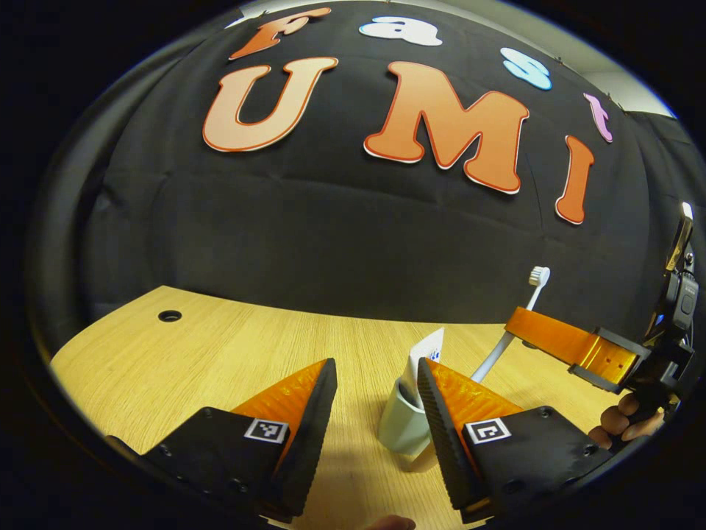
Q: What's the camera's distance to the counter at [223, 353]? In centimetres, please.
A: 32.5 cm.
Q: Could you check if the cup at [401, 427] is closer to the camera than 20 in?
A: Yes.
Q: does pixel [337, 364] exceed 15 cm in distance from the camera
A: Yes.
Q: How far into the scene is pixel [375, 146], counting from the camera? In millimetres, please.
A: 407 mm.
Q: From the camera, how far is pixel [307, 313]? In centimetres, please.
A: 52.3 cm.
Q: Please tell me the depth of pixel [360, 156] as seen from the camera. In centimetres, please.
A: 41.6 cm.
